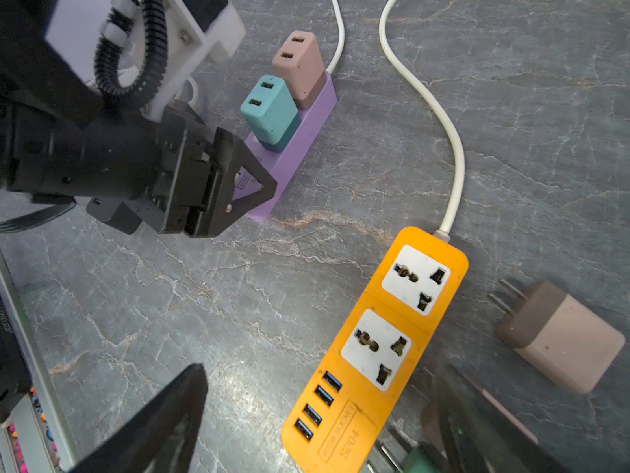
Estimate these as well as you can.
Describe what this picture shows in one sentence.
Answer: An orange power strip and a purple one lie on a grey marbled surface with several pinkish-beige and green plugs, while a black robot gripper reaches in from the left.
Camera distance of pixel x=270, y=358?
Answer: approx. 8.6 inches
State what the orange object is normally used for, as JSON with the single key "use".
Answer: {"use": "supplying power to several plugs and USB devices"}
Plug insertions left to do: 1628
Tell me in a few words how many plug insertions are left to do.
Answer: 1628 plug insertions
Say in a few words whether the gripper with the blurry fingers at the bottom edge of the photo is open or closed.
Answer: It is open.
